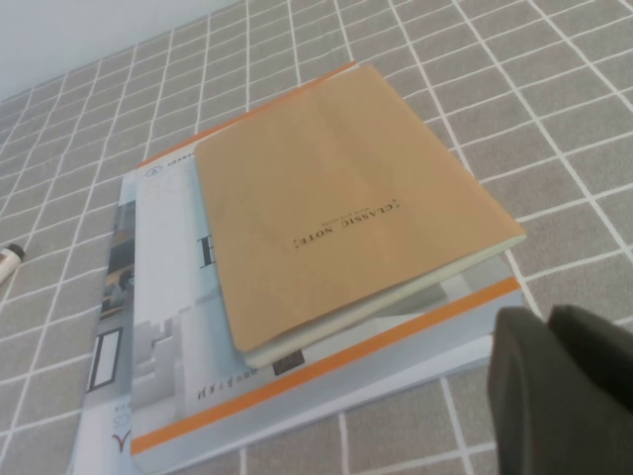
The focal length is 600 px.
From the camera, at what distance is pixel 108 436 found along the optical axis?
0.32 meters

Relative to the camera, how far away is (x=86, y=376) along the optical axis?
0.36m

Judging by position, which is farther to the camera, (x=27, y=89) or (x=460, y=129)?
(x=27, y=89)

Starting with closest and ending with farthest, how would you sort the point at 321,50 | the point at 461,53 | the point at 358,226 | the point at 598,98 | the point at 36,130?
the point at 358,226 → the point at 598,98 → the point at 461,53 → the point at 321,50 → the point at 36,130

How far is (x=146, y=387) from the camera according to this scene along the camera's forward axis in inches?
12.03

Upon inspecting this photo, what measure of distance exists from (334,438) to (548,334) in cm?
18.7

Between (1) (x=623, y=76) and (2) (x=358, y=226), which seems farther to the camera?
(1) (x=623, y=76)

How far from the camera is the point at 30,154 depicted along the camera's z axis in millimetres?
631

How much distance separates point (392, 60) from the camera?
48.6 centimetres

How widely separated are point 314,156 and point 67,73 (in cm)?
50.4

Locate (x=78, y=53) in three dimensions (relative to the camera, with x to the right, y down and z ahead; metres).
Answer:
(-0.283, -0.235, 0.742)

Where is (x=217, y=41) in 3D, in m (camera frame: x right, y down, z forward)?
(-0.099, -0.220, 0.651)

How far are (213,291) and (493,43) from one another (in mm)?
284

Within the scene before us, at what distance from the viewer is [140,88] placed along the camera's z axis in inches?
25.36

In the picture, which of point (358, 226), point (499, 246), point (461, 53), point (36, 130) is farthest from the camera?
point (36, 130)

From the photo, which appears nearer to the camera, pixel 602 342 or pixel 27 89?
pixel 602 342

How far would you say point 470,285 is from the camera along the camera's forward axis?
0.27 m

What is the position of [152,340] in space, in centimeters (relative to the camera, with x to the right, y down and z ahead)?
(-8.5, 5.3, 32.9)

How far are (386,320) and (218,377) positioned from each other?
0.285 ft

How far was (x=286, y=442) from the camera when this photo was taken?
278 millimetres

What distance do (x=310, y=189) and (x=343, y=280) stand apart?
0.09 m

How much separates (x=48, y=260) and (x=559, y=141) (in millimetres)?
376

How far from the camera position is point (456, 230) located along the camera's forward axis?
28.5 centimetres
